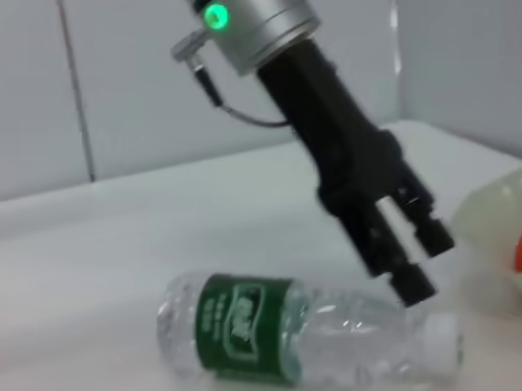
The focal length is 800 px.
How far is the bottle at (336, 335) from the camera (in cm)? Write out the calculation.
Actual span ~ 17.9 cm
Edges: (157, 321), (461, 346)
Apparent span = sqrt((461 - 157)**2 + (346 - 321)**2) = 305 px
Depth = focal length * actual span / apparent span = 800 * 17.9 / 305 = 47.0 cm
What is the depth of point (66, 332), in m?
0.577
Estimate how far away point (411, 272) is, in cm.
44.7
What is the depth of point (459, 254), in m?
0.636
